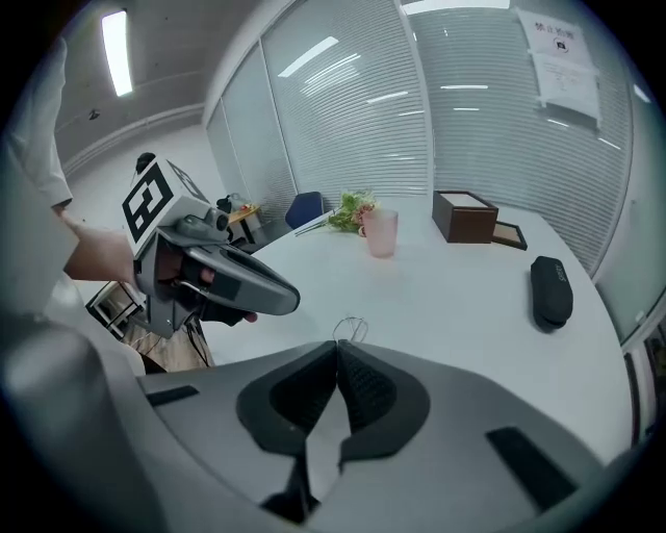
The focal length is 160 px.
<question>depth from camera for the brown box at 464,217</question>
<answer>Approximately 12.1 inches.</answer>
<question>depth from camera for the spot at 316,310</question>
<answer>Approximately 10.5 inches.</answer>
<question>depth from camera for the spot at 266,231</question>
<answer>Approximately 84.3 inches.</answer>
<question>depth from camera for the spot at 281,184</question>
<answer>Approximately 55.0 inches.</answer>
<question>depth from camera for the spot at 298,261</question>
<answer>Approximately 16.6 inches.</answer>
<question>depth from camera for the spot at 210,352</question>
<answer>Approximately 8.5 inches.</answer>
